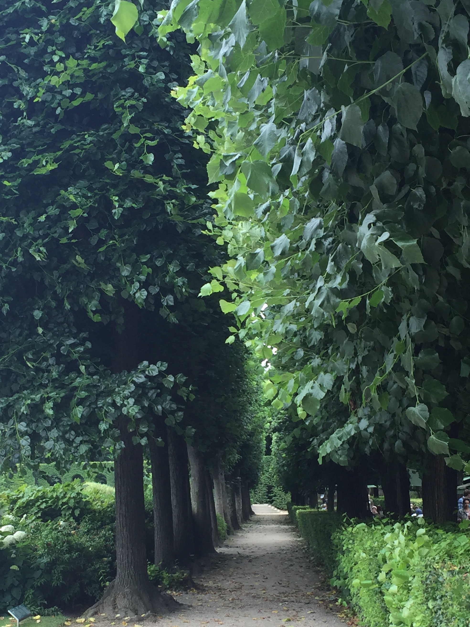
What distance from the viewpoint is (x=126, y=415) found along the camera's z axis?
28.0ft

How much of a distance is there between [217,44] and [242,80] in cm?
51

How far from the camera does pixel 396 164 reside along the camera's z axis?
291 centimetres

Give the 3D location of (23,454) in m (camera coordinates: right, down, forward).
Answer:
(-2.81, 1.87, 8.11)

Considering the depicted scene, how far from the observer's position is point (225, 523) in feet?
88.5

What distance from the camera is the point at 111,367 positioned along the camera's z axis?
9.95 m

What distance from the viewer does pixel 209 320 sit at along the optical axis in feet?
33.2

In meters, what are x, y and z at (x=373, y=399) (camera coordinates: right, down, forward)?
(0.86, 0.53, 3.77)

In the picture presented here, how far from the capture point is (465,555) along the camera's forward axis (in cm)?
415

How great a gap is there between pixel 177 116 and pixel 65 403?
4.53 m

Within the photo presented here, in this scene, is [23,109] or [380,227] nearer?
[380,227]

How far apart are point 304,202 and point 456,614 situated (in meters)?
2.81

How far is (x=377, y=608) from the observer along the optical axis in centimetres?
705

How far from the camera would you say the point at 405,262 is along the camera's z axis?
287 centimetres

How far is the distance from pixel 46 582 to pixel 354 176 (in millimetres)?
9810

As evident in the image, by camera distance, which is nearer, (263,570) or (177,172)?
(177,172)

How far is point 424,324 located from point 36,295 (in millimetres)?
6620

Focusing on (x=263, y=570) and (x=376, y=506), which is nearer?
(x=263, y=570)

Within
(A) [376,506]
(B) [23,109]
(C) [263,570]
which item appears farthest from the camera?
(A) [376,506]

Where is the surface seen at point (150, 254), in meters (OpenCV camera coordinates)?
(-1.23, -0.87, 8.93)

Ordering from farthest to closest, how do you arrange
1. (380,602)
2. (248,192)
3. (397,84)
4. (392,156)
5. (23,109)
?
(23,109) > (380,602) > (248,192) > (392,156) > (397,84)

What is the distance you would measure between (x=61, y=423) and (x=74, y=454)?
465mm

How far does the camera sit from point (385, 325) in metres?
3.84
